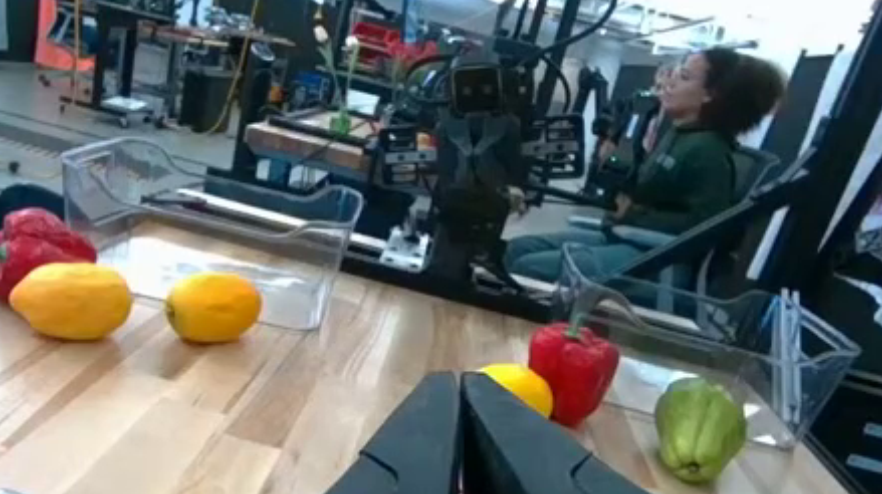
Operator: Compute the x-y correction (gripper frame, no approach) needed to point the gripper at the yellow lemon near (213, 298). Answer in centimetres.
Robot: Left 15.9cm, then down 12.2cm.
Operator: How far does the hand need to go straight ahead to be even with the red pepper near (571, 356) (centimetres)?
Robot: About 37.2cm.
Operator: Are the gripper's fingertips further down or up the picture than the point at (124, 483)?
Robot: Up.
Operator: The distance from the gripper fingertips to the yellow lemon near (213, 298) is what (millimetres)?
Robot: About 428mm.
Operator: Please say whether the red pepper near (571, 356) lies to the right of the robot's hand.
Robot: Yes.
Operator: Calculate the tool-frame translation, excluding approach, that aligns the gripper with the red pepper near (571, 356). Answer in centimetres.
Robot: Right 12.1cm, then down 16.8cm.
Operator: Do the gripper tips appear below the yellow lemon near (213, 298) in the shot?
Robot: Yes.
